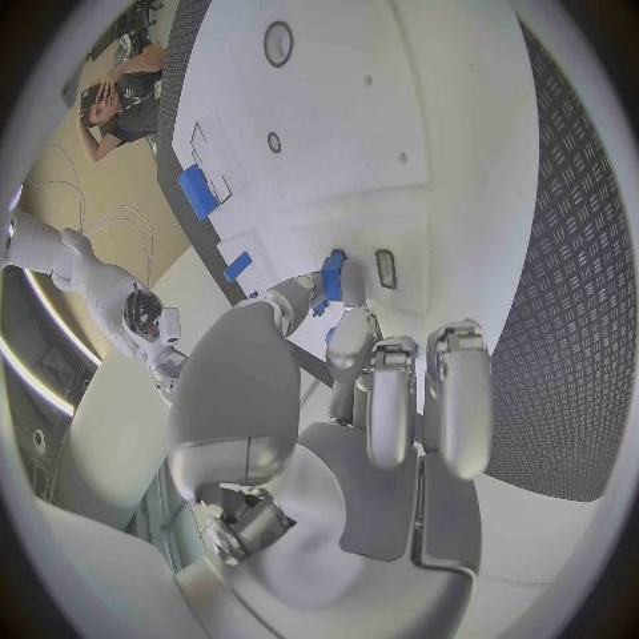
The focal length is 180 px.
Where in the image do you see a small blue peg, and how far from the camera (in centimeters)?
(330, 278), 11.7 centimeters

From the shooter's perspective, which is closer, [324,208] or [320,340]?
[324,208]

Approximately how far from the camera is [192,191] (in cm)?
17.0

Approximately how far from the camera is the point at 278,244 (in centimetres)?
17.5

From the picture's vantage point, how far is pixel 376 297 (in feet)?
0.422

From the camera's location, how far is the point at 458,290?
87 mm

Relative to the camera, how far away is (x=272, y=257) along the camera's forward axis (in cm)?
20.2

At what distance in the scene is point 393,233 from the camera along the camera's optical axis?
9.0 cm

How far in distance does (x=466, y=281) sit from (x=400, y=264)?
0.130 ft

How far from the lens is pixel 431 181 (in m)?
0.063

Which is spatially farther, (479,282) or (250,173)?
(250,173)

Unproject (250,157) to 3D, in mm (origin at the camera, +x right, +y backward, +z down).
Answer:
(-59, -119, -110)

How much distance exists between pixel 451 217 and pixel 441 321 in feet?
0.197

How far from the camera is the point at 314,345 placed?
31.3 cm

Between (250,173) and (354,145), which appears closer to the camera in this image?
(354,145)

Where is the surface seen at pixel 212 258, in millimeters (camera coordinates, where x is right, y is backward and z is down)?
(-294, -419, -140)

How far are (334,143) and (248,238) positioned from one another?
149mm

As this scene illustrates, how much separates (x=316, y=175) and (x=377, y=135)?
44mm
